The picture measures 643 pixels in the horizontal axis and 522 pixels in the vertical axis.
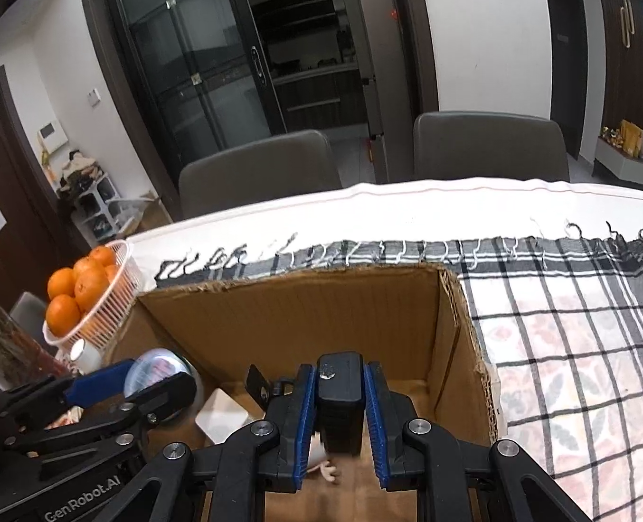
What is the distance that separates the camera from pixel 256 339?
0.217m

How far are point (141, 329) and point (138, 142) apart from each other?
1610mm

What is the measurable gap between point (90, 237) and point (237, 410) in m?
1.954

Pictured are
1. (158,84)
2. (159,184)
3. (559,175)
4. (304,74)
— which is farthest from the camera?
(304,74)

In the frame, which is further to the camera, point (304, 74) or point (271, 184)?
point (304, 74)

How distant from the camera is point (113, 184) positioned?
1.482 metres

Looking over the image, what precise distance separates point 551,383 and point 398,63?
4.781ft

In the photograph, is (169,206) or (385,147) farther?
(169,206)

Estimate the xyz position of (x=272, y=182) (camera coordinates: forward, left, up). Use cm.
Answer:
(57.8, 9.9, 16.0)

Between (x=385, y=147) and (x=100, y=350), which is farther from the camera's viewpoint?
(x=385, y=147)

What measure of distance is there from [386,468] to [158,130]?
71.62 inches

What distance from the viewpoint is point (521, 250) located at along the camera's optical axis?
0.333 metres

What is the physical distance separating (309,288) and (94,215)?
1.855 meters

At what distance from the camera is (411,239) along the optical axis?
1.299 ft

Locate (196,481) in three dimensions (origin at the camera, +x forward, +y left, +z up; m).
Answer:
(0.056, 0.035, -0.057)

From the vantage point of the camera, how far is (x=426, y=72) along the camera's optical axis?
99.4cm

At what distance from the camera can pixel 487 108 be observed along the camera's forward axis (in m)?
1.039

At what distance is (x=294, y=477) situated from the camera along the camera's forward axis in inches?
2.30

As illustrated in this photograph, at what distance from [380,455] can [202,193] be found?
2.136ft

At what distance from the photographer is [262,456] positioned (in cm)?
6.5

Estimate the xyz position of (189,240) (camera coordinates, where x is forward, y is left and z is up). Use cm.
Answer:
(55.1, 26.6, 4.6)

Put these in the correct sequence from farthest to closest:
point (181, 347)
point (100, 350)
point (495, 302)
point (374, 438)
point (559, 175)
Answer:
point (559, 175) > point (100, 350) > point (495, 302) > point (181, 347) > point (374, 438)

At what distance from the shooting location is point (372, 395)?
88 millimetres
